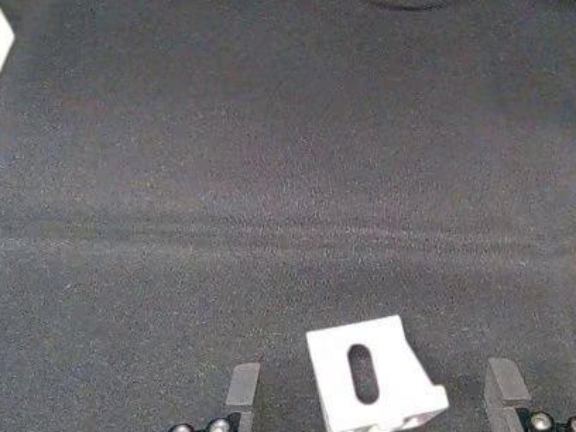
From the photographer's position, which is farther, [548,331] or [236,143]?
[236,143]

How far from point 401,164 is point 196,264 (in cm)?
9.9

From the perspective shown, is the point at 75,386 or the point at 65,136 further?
the point at 65,136

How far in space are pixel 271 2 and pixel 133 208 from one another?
13.7cm

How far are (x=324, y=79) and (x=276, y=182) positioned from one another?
6.3 cm

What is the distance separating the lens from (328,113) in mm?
261

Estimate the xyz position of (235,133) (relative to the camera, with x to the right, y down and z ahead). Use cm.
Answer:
(-2.4, -3.8, 25.7)

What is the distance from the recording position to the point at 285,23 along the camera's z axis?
0.289 meters

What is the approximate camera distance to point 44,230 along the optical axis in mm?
236

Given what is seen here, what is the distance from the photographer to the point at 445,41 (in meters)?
0.282

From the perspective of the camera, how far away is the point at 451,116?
25.9 cm

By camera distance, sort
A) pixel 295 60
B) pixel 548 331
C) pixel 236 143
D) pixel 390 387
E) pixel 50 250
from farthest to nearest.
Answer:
1. pixel 295 60
2. pixel 236 143
3. pixel 50 250
4. pixel 548 331
5. pixel 390 387

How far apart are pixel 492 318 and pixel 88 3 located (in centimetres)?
25.5

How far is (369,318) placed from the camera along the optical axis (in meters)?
0.216

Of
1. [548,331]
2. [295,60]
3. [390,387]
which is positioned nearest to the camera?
[390,387]

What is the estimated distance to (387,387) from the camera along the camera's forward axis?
19.2 centimetres

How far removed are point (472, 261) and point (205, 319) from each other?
109 mm

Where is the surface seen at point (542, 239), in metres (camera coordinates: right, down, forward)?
(0.109, 0.010, 0.229)

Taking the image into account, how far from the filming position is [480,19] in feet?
0.949

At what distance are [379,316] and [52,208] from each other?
0.468ft

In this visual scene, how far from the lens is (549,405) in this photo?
199 millimetres

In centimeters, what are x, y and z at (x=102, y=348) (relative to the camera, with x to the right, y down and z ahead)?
(-6.8, 4.9, 21.3)

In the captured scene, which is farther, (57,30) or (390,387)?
(57,30)
